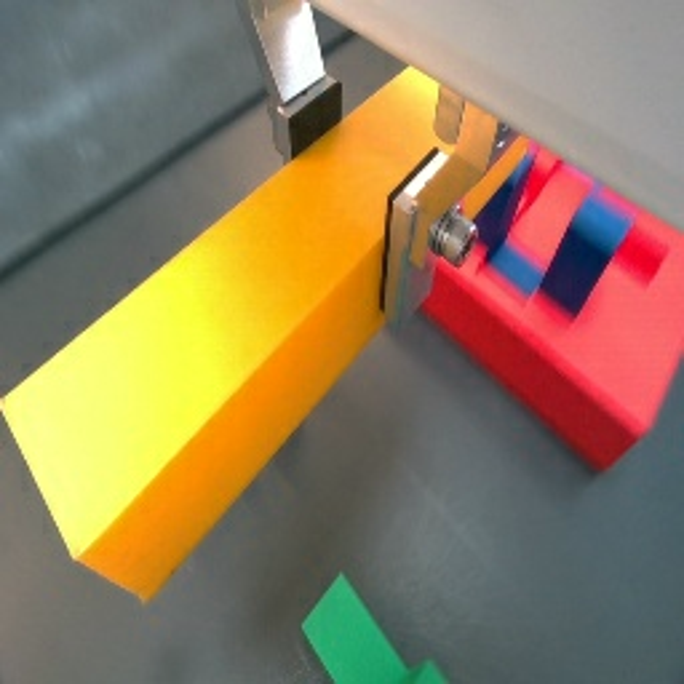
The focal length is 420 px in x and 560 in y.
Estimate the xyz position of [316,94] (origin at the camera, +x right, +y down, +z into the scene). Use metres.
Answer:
(-0.006, -0.066, 0.147)

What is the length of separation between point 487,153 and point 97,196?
0.421 m

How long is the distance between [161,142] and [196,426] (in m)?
0.412

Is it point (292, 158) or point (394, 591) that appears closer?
point (292, 158)

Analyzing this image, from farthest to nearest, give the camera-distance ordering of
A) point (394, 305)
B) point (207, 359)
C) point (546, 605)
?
point (546, 605), point (394, 305), point (207, 359)

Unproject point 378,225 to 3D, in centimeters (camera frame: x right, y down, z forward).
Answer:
(1.4, -2.9, 13.7)

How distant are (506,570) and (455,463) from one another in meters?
0.062

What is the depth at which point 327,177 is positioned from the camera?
14.7 cm

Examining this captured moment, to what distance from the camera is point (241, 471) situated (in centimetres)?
12.9

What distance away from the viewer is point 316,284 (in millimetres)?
125

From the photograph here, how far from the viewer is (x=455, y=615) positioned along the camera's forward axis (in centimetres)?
26.5

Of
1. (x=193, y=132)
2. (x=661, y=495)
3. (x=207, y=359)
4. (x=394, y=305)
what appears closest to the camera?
(x=207, y=359)

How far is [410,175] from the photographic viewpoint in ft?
0.416

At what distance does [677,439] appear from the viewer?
31.8cm

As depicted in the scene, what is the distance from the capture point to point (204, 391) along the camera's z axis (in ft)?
0.358

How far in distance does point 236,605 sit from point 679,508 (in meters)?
0.314

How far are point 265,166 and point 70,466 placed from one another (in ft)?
1.267

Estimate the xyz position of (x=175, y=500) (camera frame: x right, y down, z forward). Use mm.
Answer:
(-42, 31, 109)

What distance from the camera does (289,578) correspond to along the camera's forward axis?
27.4 centimetres

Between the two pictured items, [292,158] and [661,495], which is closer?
[292,158]

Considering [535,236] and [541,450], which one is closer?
[541,450]

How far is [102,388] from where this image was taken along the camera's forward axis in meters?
0.109

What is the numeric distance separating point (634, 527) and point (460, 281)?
17.7cm
